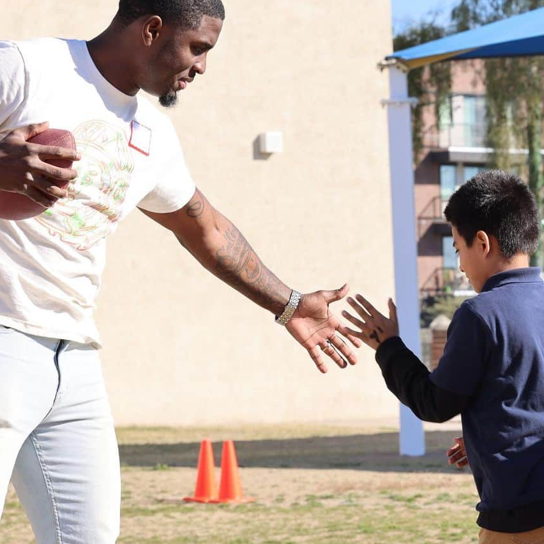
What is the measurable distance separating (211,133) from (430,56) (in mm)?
10063

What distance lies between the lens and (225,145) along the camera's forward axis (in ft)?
66.6

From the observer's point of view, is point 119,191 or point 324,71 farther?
point 324,71

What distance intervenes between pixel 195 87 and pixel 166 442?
6862mm

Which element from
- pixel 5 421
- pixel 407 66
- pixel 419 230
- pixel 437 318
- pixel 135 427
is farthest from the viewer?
pixel 419 230

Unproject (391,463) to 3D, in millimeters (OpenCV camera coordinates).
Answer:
(1116, 1798, 11309)

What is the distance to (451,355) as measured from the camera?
3.18 m

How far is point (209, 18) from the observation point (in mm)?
3335

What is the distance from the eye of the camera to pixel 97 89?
3.21 meters

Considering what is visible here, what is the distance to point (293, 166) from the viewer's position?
20.7 metres

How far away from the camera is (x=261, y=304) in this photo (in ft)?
13.6

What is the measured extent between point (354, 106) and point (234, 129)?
222 cm

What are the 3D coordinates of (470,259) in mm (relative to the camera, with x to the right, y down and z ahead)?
(561, -35, 3400)

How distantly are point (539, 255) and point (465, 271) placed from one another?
2385 cm

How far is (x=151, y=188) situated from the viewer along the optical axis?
3474 millimetres

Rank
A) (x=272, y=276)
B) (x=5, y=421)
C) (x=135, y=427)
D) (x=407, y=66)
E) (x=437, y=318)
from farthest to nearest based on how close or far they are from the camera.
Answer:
(x=437, y=318)
(x=135, y=427)
(x=407, y=66)
(x=272, y=276)
(x=5, y=421)

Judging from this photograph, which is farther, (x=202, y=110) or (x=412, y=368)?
(x=202, y=110)

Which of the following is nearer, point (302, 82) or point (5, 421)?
point (5, 421)

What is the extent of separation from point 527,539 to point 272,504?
5.74 metres

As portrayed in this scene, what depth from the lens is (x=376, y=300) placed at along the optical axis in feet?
68.9

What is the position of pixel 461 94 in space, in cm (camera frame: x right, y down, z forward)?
(406, -380, 2583)

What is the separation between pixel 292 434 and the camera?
16957 mm

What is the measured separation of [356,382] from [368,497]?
1236 centimetres
